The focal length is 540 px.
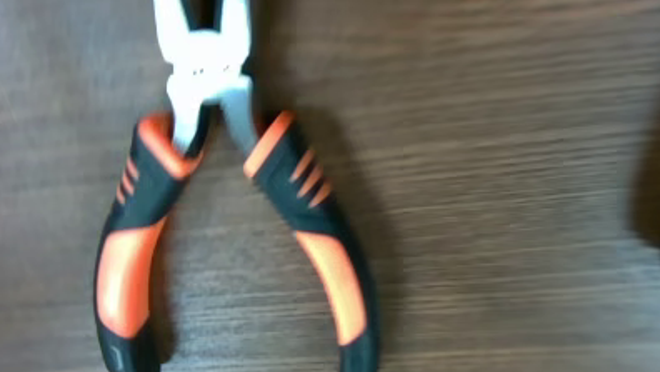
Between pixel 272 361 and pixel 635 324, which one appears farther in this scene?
pixel 272 361

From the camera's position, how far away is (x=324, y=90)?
0.480 ft

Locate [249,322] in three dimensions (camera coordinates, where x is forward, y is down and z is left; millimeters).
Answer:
(175, 44, 25)

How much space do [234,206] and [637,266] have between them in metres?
0.120

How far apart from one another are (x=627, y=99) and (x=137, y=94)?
13.1 centimetres

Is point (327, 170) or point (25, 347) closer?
point (327, 170)

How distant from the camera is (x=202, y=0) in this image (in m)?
0.141

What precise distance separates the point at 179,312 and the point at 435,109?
0.336 feet

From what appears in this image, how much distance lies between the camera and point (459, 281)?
0.523 feet

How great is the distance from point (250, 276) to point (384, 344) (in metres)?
0.047

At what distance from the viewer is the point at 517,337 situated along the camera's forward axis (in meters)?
0.163

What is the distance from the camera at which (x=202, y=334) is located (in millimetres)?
178

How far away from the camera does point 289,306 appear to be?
0.559 ft

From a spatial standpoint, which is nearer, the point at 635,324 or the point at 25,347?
the point at 635,324

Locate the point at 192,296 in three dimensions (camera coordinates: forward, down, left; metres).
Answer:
(0.174, 0.035, 0.042)

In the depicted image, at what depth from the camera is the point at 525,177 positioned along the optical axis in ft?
0.479

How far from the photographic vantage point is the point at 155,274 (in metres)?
0.173

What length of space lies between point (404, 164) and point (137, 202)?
71mm

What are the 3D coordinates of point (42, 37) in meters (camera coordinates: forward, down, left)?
(0.153, -0.039, 0.074)

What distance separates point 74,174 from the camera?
165mm

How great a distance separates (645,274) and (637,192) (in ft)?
0.089
